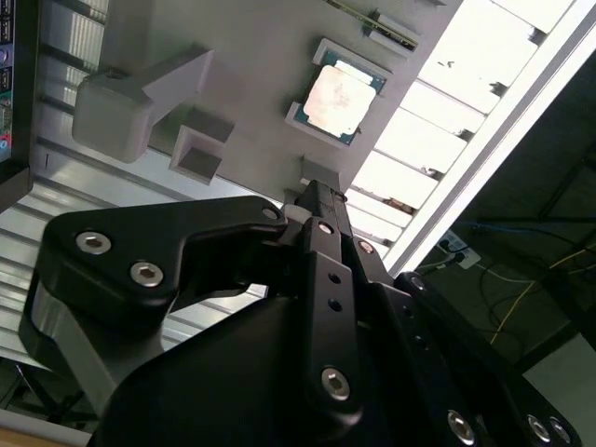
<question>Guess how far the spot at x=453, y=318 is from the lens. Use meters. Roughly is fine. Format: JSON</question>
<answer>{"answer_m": 0.11}</answer>
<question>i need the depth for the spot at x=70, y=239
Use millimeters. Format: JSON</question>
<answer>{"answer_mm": 70}</answer>
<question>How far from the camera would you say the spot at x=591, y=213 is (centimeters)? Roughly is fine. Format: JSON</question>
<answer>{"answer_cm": 121}</answer>
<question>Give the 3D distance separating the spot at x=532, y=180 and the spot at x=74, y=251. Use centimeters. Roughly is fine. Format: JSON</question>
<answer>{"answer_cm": 136}</answer>
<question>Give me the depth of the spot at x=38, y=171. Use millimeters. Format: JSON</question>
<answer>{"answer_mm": 330}</answer>
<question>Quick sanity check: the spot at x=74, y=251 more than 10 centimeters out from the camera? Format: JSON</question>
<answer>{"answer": false}</answer>
